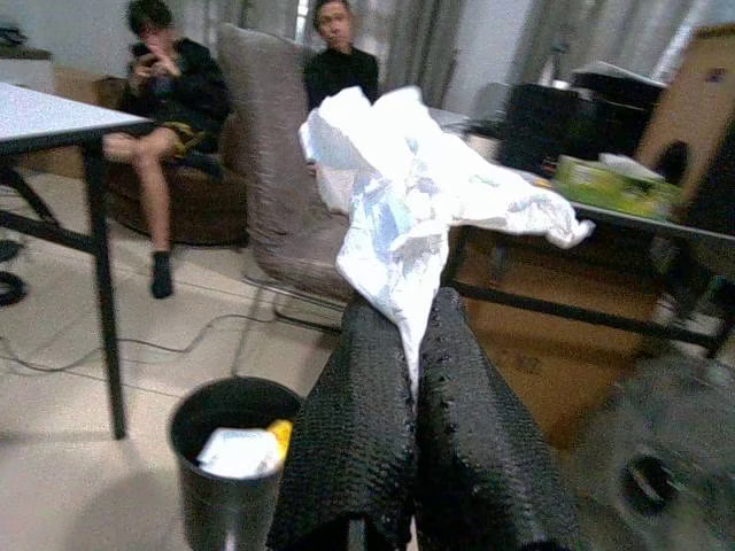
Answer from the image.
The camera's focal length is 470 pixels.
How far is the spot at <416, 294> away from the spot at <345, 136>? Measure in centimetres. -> 5.3 cm
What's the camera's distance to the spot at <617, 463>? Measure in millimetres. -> 884 mm
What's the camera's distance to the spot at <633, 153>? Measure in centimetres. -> 109.6 cm
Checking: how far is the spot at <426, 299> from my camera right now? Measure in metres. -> 0.077 m
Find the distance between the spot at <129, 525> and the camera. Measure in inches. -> 34.9 in
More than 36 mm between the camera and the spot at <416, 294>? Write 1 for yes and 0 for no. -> 1
